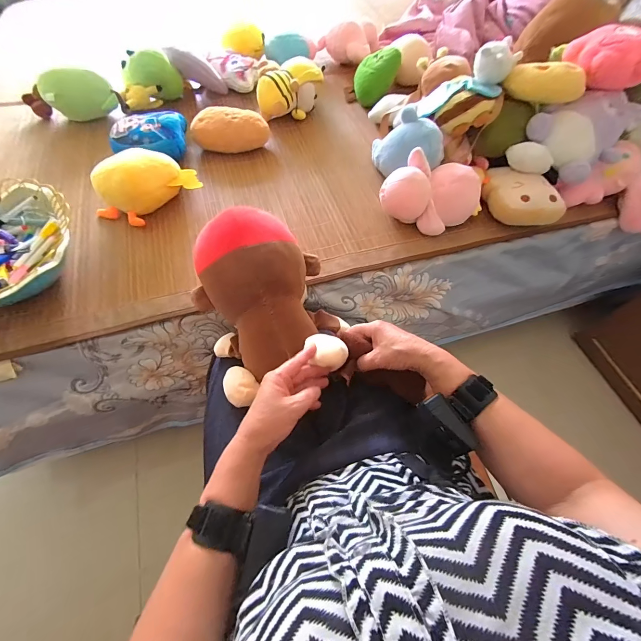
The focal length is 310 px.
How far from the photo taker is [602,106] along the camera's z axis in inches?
26.98

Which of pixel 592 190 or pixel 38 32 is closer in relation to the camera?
pixel 592 190

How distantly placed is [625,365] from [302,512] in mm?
1252

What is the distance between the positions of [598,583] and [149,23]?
6.885ft

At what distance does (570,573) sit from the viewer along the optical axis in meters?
0.16

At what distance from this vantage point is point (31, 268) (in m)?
0.56

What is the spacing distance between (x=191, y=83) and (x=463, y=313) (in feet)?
3.69

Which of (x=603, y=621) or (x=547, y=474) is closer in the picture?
(x=603, y=621)

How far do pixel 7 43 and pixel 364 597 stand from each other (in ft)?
6.72

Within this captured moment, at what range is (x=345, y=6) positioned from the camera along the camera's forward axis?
132.8cm

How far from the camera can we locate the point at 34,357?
607 mm

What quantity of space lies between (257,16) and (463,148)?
1.27 meters

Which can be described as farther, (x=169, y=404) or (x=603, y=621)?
(x=169, y=404)

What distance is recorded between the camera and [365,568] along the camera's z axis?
0.18 m

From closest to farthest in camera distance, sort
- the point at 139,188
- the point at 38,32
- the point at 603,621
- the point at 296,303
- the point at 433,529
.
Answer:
1. the point at 603,621
2. the point at 433,529
3. the point at 296,303
4. the point at 139,188
5. the point at 38,32

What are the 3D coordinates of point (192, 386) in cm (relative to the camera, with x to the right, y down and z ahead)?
(-27.9, 14.4, 68.5)

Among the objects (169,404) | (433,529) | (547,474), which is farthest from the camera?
(169,404)

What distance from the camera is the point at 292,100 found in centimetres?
90.0

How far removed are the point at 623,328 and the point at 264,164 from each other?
1.23 metres

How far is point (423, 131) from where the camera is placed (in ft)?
2.28

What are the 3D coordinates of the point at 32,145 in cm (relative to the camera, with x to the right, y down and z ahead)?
(-77.7, -47.3, 84.5)

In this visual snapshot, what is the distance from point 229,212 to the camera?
51.0 cm

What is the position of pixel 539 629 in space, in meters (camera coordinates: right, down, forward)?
(0.103, 0.146, 0.148)
